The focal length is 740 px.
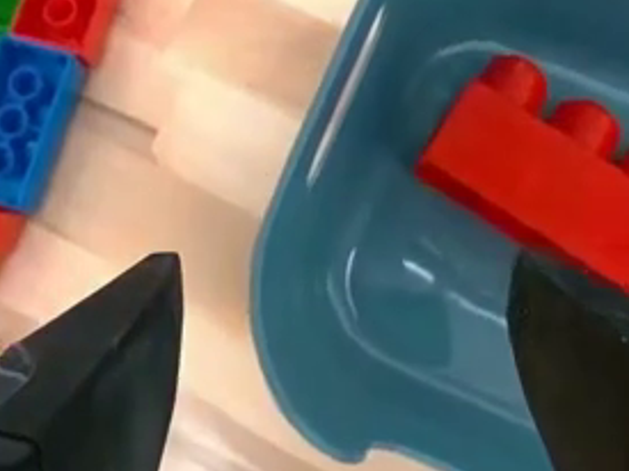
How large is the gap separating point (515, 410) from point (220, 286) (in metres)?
0.126

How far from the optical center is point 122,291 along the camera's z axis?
9.0 centimetres

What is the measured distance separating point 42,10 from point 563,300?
0.866ft

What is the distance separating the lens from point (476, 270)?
0.302 meters

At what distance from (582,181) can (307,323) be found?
0.374 feet

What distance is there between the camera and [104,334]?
77 millimetres

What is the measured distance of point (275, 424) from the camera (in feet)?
0.984

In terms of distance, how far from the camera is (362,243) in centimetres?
30.2

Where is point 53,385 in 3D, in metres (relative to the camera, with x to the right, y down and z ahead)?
(-0.023, 0.013, 0.067)

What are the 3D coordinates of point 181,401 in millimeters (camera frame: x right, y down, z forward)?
(-52, 65, 299)

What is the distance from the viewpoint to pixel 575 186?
10.68 inches

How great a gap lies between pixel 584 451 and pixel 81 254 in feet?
0.814

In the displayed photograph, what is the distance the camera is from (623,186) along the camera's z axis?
0.891 feet

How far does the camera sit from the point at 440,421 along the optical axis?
273 mm

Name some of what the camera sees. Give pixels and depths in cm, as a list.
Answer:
- red block (559, 181): 27.1 cm
- teal tub (364, 218): 30.2 cm

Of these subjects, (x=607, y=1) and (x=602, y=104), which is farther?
(x=602, y=104)

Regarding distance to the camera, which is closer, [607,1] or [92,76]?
[607,1]

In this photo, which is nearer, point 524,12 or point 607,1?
point 607,1
